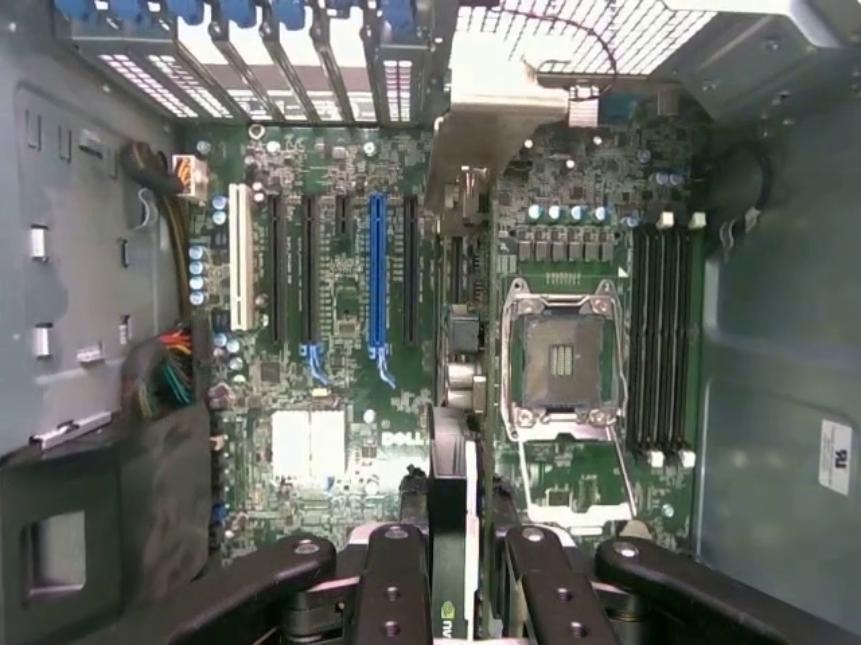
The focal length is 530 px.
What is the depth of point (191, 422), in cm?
28.4
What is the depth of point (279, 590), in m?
0.087
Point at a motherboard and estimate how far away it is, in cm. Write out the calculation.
Location: (359, 315)
Edges: (213, 336), (696, 325)
Size in the image = √((696 − 213)² + (336 − 325)²) = 483 px
Physical size ≈ 30.2 cm
Depth = focal length × physical size ÷ size in the image = 530 × 30.2 ÷ 483 = 33.1 cm
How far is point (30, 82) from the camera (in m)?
0.200
